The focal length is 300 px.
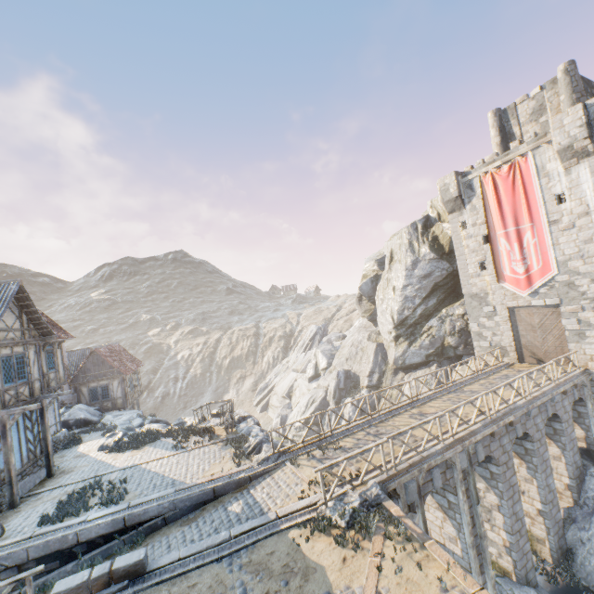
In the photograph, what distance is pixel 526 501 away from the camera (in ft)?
49.9

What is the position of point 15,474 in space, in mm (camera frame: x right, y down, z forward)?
(-12144, 7663, 12805)

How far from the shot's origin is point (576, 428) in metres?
17.9

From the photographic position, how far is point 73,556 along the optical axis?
1037 cm

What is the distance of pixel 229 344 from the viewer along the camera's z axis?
66188 mm

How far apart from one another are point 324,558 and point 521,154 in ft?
78.2

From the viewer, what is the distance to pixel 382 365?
107 feet

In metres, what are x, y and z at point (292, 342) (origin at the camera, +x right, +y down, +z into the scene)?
(-0.87, 9.42, 62.16)

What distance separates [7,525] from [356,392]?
2762cm

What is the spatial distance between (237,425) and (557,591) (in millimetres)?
16749

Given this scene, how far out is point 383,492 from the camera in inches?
379

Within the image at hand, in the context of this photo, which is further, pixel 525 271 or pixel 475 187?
pixel 475 187

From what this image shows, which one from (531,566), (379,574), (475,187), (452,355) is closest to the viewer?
(379,574)

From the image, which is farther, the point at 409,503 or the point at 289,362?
the point at 289,362

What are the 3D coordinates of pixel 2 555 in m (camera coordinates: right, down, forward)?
(-9.57, 8.39, 9.64)

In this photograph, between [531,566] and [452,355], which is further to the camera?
[452,355]

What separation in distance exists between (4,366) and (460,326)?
30027mm

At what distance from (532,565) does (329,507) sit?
1199 centimetres

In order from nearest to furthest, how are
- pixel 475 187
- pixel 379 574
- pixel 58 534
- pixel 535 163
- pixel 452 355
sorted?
pixel 379 574
pixel 58 534
pixel 535 163
pixel 475 187
pixel 452 355

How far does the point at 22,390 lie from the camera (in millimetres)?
14469

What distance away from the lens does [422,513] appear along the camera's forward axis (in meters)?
10.7

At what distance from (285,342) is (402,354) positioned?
3657cm

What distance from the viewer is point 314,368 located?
4134 centimetres
